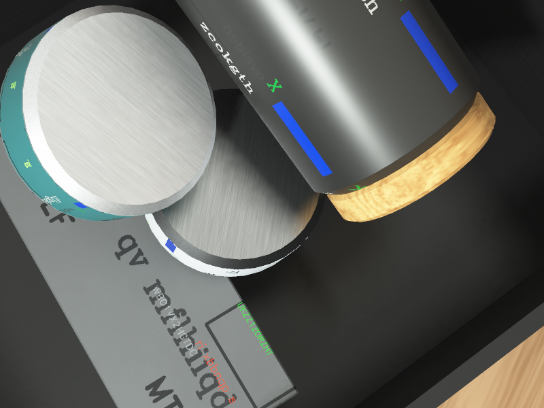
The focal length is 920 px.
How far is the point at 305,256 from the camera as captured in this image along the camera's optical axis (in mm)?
516

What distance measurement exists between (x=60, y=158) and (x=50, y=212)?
0.106 meters

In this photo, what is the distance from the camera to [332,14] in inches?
13.45

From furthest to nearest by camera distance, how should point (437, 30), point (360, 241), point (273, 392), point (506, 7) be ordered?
point (360, 241)
point (506, 7)
point (273, 392)
point (437, 30)

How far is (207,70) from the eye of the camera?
1.766 feet

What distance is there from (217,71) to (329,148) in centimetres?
19.2

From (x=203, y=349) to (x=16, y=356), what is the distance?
0.126m

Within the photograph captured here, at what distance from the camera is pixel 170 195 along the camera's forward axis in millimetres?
370

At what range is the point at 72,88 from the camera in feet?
1.146

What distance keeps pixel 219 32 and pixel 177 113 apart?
0.127ft

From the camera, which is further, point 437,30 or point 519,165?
point 519,165

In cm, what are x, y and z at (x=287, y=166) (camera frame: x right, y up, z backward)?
(0.7, 1.7, -42.1)

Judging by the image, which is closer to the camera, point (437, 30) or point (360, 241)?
point (437, 30)

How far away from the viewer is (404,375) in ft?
1.541

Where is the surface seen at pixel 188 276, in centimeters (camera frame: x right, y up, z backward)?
(-4.0, -3.5, -43.9)

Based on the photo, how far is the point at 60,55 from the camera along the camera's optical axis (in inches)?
13.68

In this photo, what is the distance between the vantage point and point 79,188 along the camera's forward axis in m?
0.348
